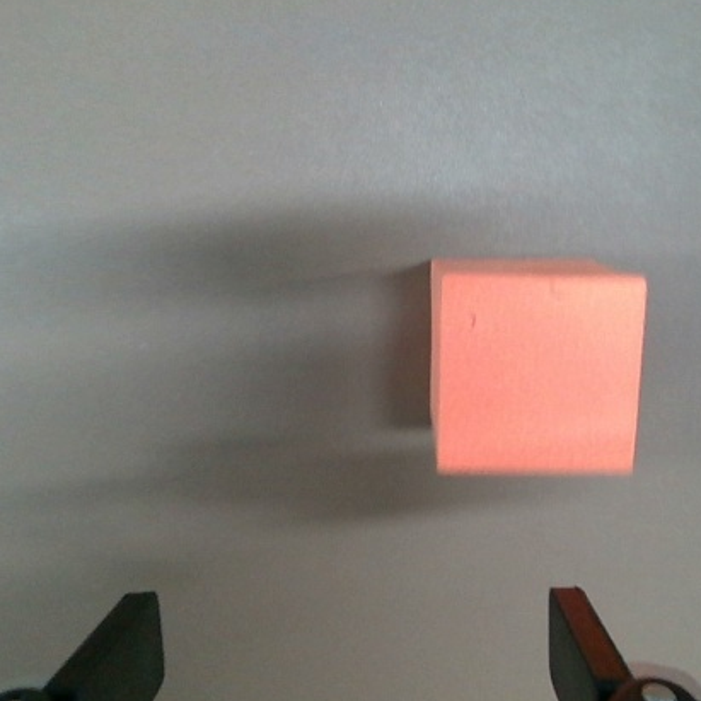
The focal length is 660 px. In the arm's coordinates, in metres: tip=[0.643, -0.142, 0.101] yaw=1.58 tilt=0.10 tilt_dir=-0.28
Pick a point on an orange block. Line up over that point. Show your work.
Orange block: at (538, 338)
Going straight down, the gripper lands at: (378, 454)
Offset right in the image ≈ 0.053 m
Offset up in the image ≈ 0.058 m
Image right, in the arm's axes = (cos(yaw), sin(yaw)) = (cos(1.58), sin(1.58)) = (-0.009, 1.000)
Image up, in the arm's axes = (-sin(yaw), cos(yaw)) = (-1.000, -0.009)
Move = offset right × image right + offset up × image up = 0.053 × (-0.009, 1.000) + 0.058 × (-1.000, -0.009) = (-0.058, 0.052) m
Goal = tip + move = (0.643, -0.142) + (-0.058, 0.052) = (0.585, -0.090) m
Distance to move = √((-0.058)² + 0.052²) = 0.078 m
Lined up before moving (within 0.02 m)? 0.078 ≥ 0.02, so no
